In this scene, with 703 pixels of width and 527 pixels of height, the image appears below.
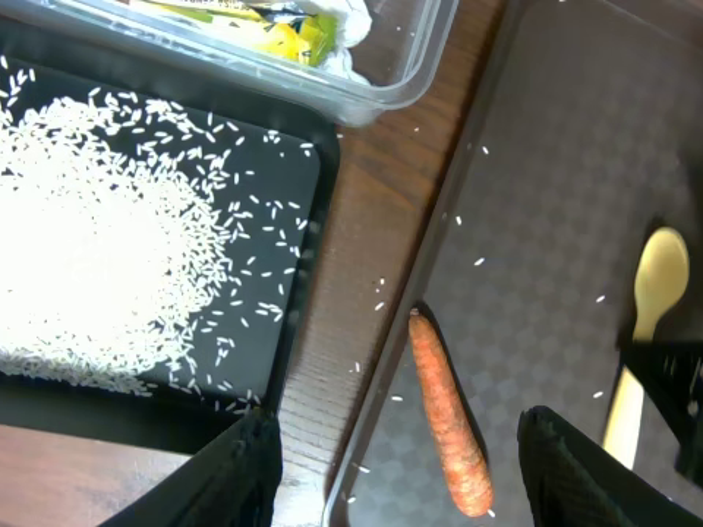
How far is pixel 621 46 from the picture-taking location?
28.9 cm

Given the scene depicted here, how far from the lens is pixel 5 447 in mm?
285

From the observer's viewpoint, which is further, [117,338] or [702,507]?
[702,507]

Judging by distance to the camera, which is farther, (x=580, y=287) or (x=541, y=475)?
(x=580, y=287)

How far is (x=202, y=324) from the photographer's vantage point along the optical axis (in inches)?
11.14

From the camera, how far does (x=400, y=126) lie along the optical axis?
286 millimetres

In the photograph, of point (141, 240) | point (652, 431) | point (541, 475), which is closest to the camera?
point (541, 475)

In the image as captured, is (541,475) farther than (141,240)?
No

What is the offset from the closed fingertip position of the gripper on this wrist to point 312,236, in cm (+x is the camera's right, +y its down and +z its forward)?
(-3.0, -5.0, 18.9)

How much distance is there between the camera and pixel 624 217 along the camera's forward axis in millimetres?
296

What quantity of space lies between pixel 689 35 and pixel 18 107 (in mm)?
405

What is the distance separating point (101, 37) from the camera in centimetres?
24.2

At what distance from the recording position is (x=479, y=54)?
28.6 centimetres

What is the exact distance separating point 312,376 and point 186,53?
185 mm

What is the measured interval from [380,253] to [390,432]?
4.38 inches

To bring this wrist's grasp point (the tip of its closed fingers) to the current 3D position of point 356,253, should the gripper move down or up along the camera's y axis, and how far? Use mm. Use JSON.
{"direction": "up", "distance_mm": 40}

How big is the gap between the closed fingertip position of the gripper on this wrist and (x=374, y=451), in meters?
0.216

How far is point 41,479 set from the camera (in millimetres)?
287

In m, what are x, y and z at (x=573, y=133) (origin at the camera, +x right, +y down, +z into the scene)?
(0.141, -0.083, 0.291)

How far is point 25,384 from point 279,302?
14.2cm

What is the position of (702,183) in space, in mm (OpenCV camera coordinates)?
(237, -54, 298)

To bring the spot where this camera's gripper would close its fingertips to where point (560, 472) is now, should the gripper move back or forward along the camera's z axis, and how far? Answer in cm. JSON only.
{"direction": "back", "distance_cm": 2.4}

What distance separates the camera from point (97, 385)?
0.281 meters

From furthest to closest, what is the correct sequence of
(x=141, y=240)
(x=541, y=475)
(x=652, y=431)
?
(x=652, y=431) → (x=141, y=240) → (x=541, y=475)

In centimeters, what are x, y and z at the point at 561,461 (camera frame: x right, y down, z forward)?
(3.3, 3.1, 7.0)

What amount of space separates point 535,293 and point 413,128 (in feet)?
0.424

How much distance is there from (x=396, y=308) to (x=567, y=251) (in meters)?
0.117
